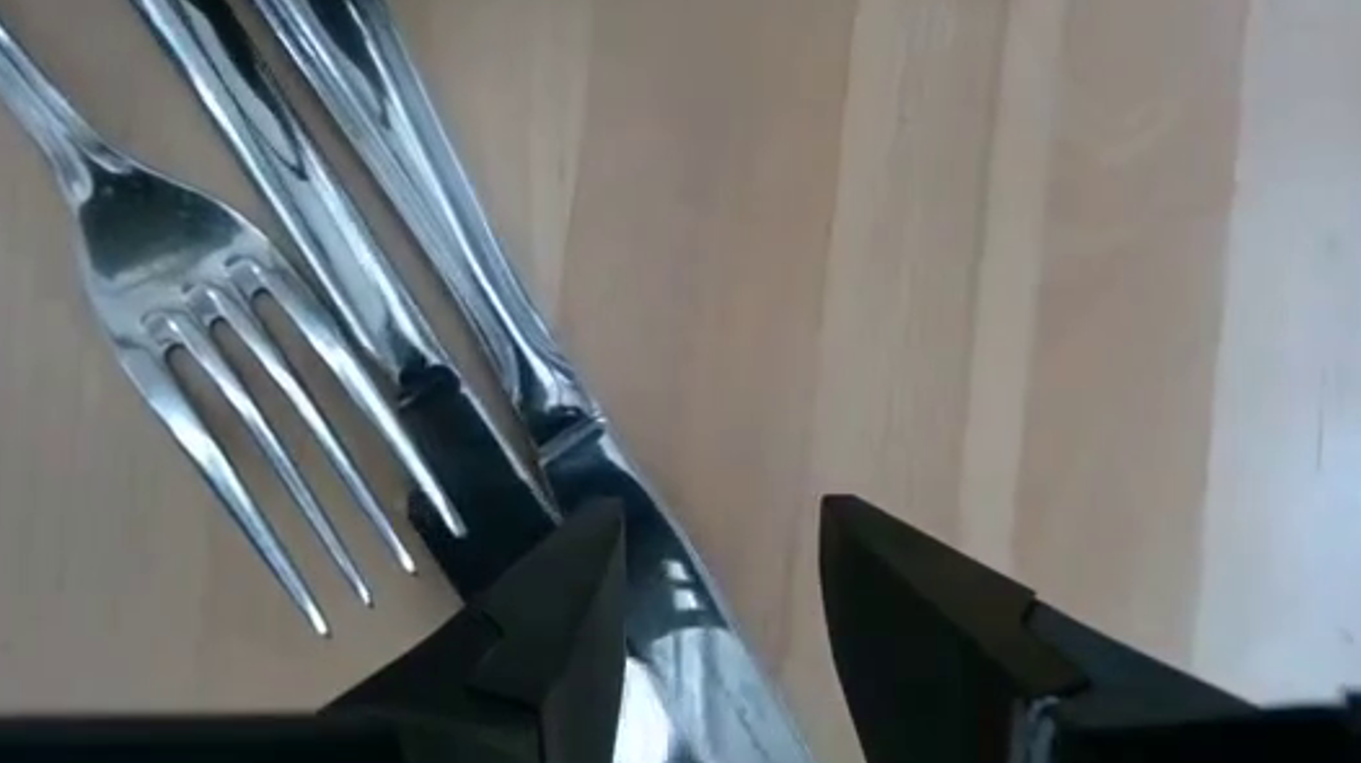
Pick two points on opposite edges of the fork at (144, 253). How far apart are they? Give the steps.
Real size ≈ 2.3 cm
Endpoints: (89, 294), (218, 199)
Size in pixels = √((218 − 89)² + (294 − 199)²) = 160 px
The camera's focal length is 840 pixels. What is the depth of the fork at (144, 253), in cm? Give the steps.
Distance = focal length × real size / size in pixels = 840 × 2.3 / 160 = 12.1 cm
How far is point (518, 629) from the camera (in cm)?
6.8
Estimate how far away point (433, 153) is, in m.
0.131
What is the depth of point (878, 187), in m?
0.157
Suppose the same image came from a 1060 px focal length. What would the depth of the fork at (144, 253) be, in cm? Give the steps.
Distance = focal length × real size / size in pixels = 1060 × 2.3 / 160 = 15.2 cm
